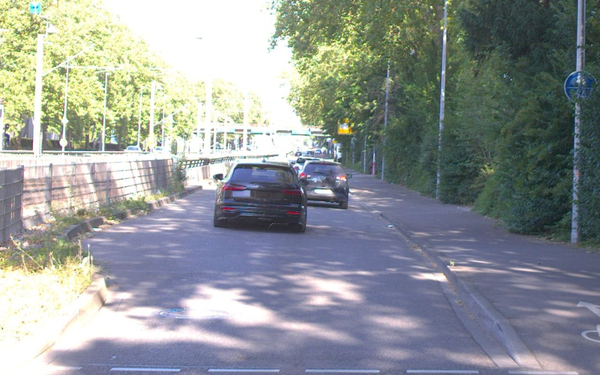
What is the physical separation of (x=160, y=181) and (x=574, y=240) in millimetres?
16279

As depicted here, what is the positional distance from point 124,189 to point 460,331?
20.6 m

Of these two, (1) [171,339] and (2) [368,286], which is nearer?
(1) [171,339]

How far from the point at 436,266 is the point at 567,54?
8833 mm

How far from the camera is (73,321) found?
474 inches

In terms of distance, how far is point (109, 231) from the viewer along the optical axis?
26293 mm

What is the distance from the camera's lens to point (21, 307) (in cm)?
1289

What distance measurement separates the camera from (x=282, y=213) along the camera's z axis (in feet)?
91.7

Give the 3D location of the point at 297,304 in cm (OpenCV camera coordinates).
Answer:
(-3, 123, 1532)

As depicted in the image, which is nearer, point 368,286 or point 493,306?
point 493,306

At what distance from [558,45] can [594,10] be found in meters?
2.81

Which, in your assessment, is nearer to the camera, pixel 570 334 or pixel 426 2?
pixel 570 334

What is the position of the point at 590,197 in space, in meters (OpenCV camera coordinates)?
(5.03, 0.17, 24.87)

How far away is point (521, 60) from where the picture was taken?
1264 inches

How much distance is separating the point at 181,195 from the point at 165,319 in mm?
28420

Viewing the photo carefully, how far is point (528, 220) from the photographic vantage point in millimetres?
30123

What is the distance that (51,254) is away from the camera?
18.6 metres

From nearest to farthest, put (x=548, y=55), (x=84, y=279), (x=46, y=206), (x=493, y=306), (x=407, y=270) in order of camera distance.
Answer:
(x=493, y=306)
(x=84, y=279)
(x=407, y=270)
(x=46, y=206)
(x=548, y=55)

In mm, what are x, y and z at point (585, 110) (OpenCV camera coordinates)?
(5426, -1441, 27251)

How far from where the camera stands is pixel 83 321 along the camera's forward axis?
39.5 feet

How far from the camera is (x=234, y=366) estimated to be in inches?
419

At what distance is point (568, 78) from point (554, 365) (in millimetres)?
19676

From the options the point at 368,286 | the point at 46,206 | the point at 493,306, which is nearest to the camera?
the point at 493,306
